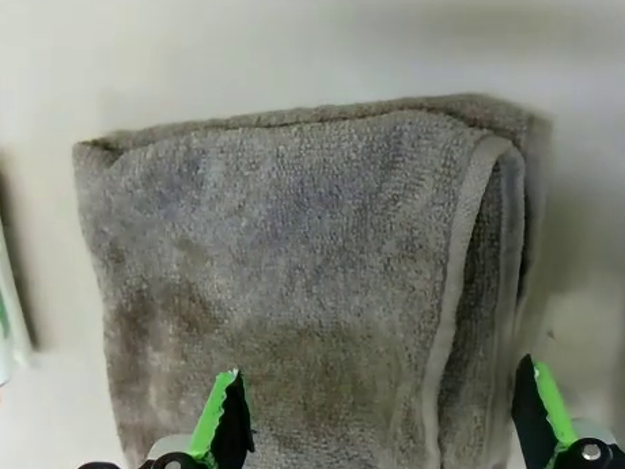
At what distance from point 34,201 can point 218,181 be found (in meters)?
0.11

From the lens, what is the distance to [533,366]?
0.12 meters

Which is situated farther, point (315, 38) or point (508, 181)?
point (315, 38)

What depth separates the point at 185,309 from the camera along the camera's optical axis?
6.83 inches

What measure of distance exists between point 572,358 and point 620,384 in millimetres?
22

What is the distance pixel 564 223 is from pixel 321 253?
0.248 ft

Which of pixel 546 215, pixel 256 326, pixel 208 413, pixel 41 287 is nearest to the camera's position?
pixel 208 413

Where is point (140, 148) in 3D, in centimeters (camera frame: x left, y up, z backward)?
(5.8, 2.9, -15.8)

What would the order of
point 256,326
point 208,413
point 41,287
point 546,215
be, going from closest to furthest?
point 208,413
point 546,215
point 256,326
point 41,287

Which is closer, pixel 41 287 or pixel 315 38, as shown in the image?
pixel 315 38

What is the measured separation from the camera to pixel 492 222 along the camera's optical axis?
4.92 inches

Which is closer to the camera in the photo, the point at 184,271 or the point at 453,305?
the point at 453,305

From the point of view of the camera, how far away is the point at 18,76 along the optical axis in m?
0.19

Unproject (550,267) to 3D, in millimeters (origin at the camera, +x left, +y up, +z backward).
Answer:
(-75, -10, -143)

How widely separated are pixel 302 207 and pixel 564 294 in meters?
0.09

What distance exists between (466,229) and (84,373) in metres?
0.20

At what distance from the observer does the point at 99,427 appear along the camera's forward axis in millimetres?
235

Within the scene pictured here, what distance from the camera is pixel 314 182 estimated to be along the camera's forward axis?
14.2 cm

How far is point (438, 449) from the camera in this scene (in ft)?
0.47

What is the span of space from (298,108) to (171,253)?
2.60 inches

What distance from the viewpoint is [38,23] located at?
0.18m

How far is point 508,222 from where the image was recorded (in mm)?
125

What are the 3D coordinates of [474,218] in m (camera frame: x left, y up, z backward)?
(-0.042, 0.004, -0.123)
